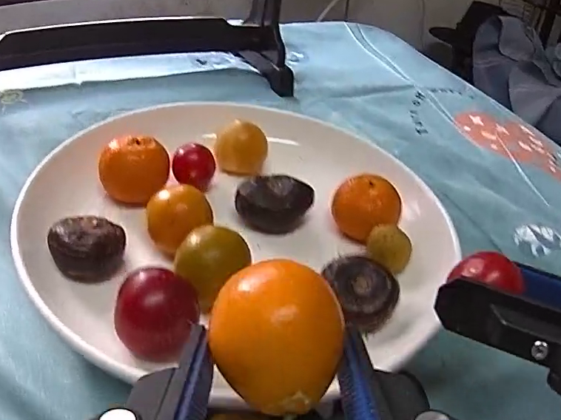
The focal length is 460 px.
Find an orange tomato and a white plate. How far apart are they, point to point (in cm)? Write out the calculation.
Orange tomato: pixel (274, 330), depth ≈ 10.2 cm
White plate: pixel (311, 150), depth ≈ 35.2 cm
Difference in the image plane ≈ 8.5 cm
Depth difference = 35.2 - 10.2 = 25.0 cm
Straight-line distance = √(difference in the image plane² + depth difference²) = √(8.5² + 25.0²) = 26.4 cm
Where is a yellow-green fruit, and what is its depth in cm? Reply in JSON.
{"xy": [390, 247], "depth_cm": 25.3}
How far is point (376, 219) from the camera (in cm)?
27.0
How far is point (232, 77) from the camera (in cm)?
48.0
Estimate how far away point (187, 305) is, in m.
0.19
